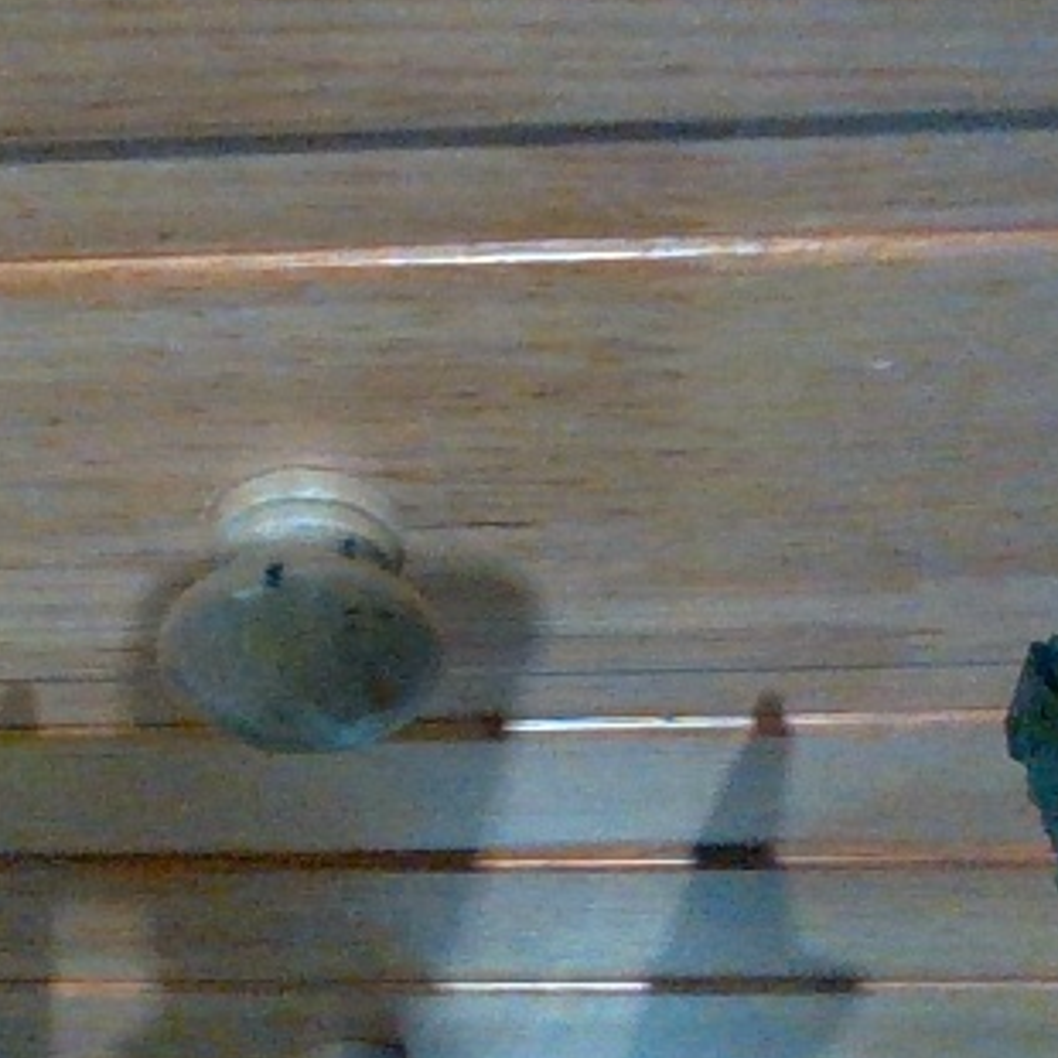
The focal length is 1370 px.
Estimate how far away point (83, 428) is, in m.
0.111
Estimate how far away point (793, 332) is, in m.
0.104
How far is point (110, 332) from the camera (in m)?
0.104
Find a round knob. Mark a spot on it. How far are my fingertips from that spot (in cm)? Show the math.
Where the fingertips would meet: at (466, 688), depth ≈ 10.2 cm
Round knob: at (305, 646), depth ≈ 11.1 cm
Ahead = object depth - fingertip depth = 11.1 - 10.2 = 0.9 cm
Right of the fingertips ≈ -1.2 cm
Down from the fingertips ≈ -0.2 cm
Total distance = sqrt(ahead^2 + right^2 + down^2) = sqrt(0.9^2 + (-1.2)^2 + (-0.2)^2) = 1.5 cm
